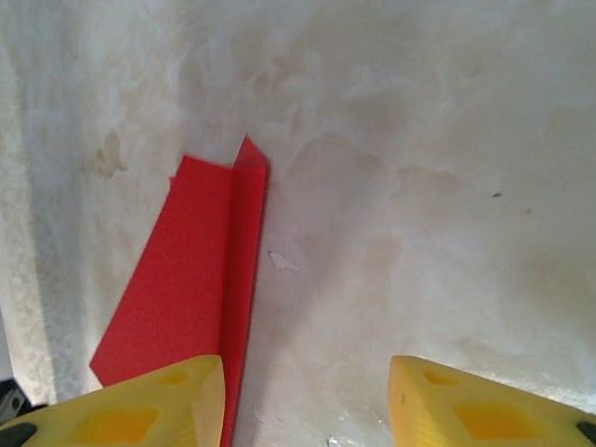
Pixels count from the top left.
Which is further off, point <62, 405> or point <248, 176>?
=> Point <248, 176>
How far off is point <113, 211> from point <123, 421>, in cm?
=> 23.6 centimetres
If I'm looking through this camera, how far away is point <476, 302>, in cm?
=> 11.6 centimetres
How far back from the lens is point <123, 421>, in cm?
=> 7.3 centimetres
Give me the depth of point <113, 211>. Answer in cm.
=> 28.7 centimetres
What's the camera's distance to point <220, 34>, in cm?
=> 17.5 centimetres
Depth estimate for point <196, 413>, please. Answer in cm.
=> 7.4 centimetres
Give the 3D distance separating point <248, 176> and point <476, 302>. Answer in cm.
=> 9.8 centimetres
